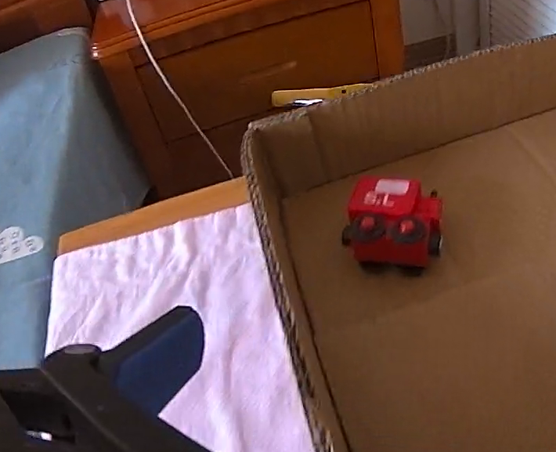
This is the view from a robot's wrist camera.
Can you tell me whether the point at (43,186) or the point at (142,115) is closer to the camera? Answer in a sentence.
That's the point at (43,186).
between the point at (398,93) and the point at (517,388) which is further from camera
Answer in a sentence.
It would be the point at (398,93).
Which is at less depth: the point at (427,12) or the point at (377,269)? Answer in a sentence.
The point at (377,269) is in front.
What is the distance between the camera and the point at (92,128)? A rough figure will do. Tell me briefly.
80 centimeters or so.
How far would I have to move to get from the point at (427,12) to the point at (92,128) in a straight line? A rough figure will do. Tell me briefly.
~90 centimeters
